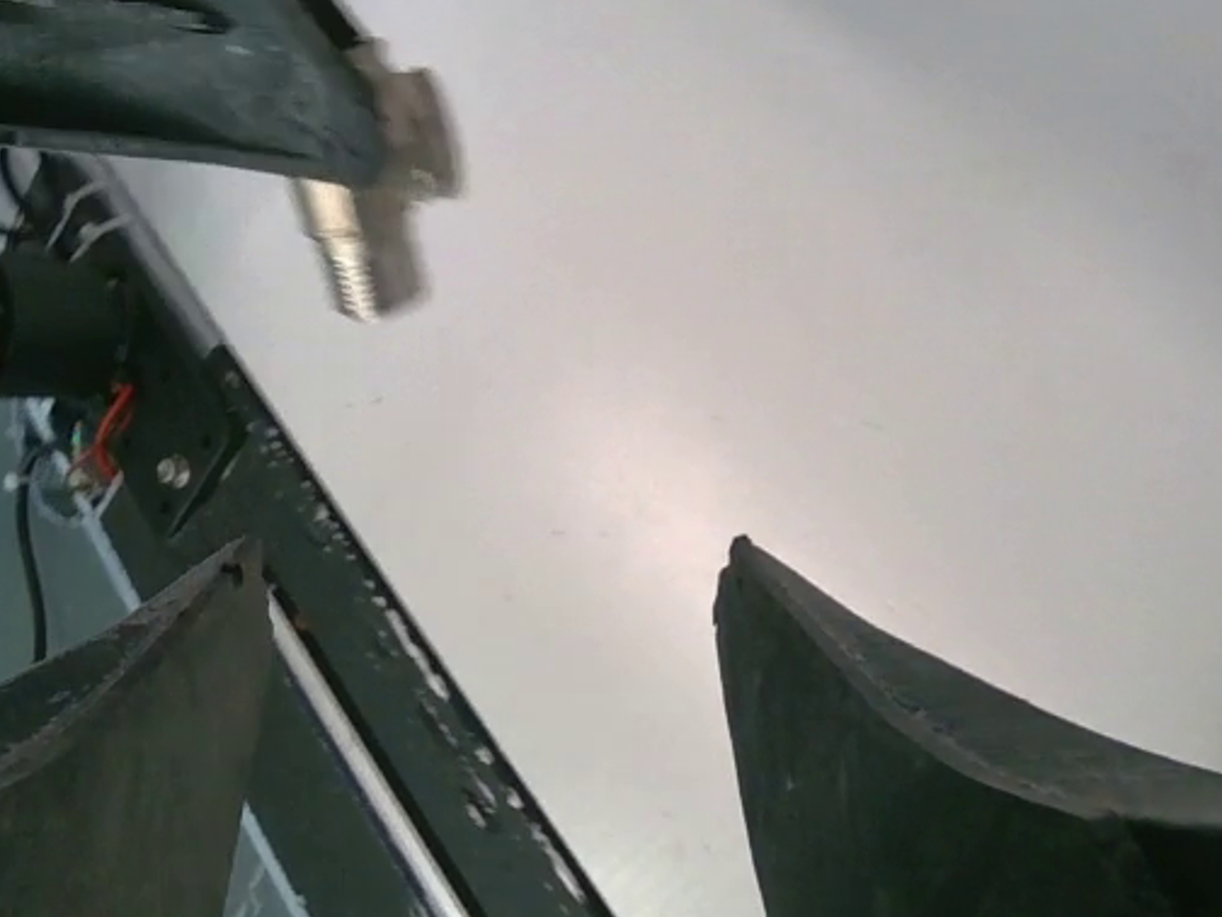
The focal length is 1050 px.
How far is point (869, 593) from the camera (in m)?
0.279
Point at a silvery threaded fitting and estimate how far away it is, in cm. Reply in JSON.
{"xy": [357, 221], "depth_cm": 20.1}
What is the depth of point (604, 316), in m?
0.328
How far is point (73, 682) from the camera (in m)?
0.093
